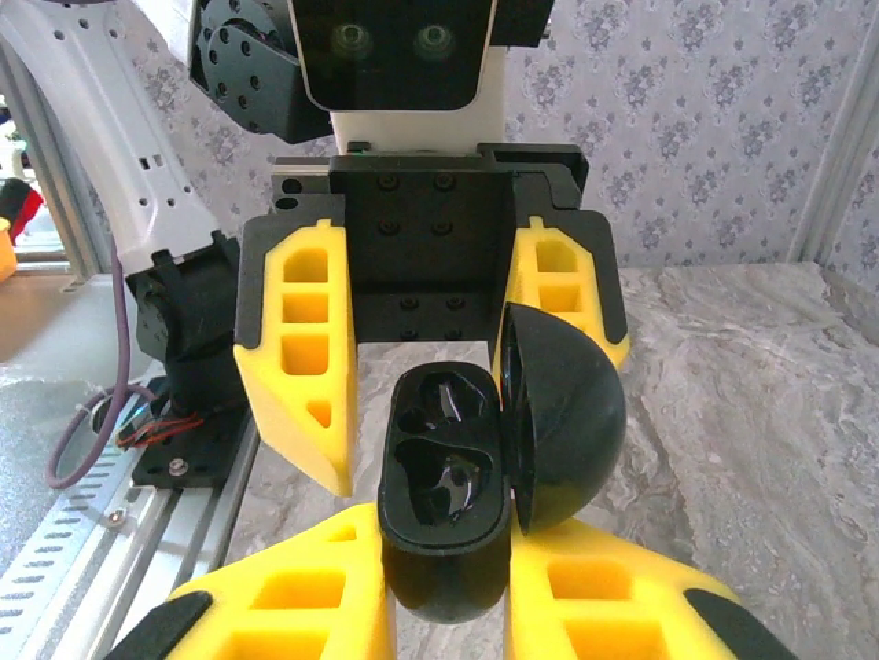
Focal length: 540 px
Prompt: Please, the length of the glossy black oval pod at (444, 491)? Round it.
Response: That's around 4 cm.

Prompt: will need to grip the glossy black oval pod at (444, 491), how wide is it
Round it.
Response: Somewhere near 2 cm.

Prompt: In this picture, how far from the camera is the glossy black oval pod at (444, 491)? Round it.
Response: That's 8 cm.

